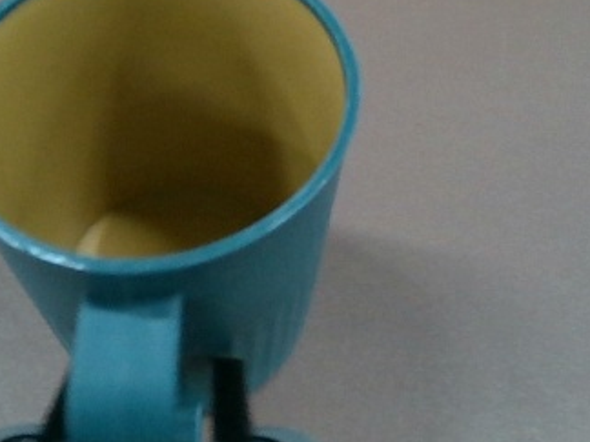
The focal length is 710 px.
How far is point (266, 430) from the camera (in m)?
0.185
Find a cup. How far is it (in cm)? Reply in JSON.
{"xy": [157, 135], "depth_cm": 19.9}
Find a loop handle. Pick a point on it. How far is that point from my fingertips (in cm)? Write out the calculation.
Where the fingertips would meet: at (154, 425), depth ~ 16.4 cm
Loop handle: at (132, 404), depth ~ 11.2 cm
Ahead = object depth - fingertip depth = 11.2 - 16.4 = -5.2 cm
Right of the fingertips ~ 0.0 cm
Down from the fingertips ~ -2.3 cm
Total distance = sqrt(ahead**2 + right**2 + down**2) = sqrt((-5.2)**2 + 0.0**2 + (-2.3)**2) = 5.7 cm
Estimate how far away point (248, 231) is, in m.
0.120
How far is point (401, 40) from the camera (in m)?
0.274
